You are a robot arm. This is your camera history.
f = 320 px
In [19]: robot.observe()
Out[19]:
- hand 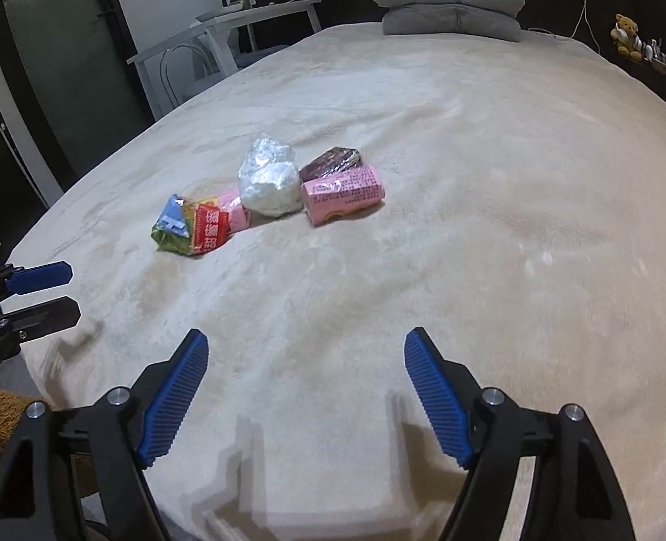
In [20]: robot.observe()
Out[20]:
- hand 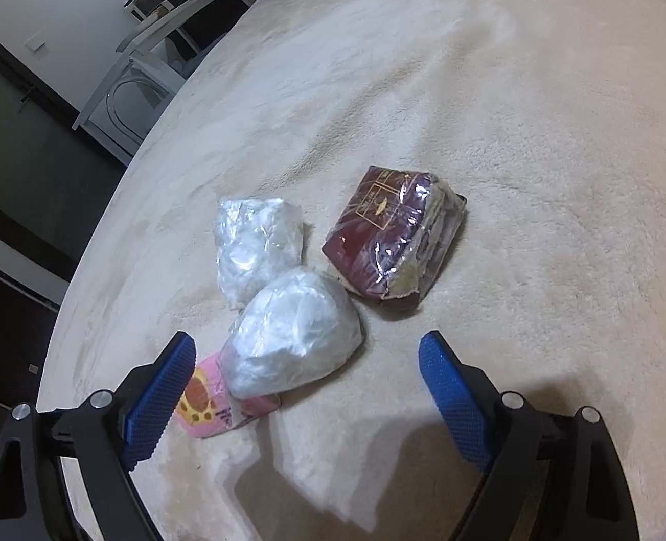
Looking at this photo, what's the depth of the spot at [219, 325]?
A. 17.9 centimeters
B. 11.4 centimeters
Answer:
A. 17.9 centimeters
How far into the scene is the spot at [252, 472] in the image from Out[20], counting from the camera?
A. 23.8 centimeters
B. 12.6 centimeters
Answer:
B. 12.6 centimeters
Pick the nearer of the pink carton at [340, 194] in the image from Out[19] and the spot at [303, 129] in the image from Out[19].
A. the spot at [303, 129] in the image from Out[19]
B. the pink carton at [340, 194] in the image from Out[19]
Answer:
B. the pink carton at [340, 194] in the image from Out[19]
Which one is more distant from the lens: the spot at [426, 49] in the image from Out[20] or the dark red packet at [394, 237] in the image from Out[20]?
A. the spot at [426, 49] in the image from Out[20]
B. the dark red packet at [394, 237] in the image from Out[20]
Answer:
A. the spot at [426, 49] in the image from Out[20]
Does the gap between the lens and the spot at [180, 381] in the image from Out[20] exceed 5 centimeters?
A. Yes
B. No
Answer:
A. Yes
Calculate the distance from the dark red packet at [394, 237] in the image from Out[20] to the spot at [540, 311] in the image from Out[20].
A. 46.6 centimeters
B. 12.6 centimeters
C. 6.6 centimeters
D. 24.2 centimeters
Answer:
C. 6.6 centimeters
